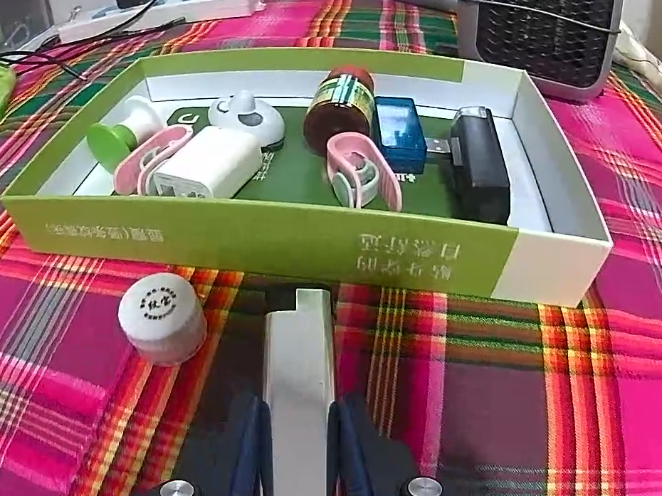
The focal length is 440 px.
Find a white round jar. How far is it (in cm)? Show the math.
Position in the image: (161, 317)
Endpoints: (140, 278), (186, 360)
Span in the image = sqrt((186 - 140)^2 + (360 - 278)^2) = 94 px
Actual span: about 3.1 cm
Distance = focal length * actual span / span in the image = 440 * 3.1 / 94 = 14.5 cm
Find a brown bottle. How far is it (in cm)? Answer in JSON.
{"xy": [341, 106], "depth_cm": 18.3}
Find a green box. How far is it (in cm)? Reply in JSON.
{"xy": [268, 238], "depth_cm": 14.5}
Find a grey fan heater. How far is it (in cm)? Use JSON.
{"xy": [539, 5], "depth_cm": 20.1}
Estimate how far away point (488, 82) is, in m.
0.21
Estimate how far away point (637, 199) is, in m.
0.18
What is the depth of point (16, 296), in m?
0.17
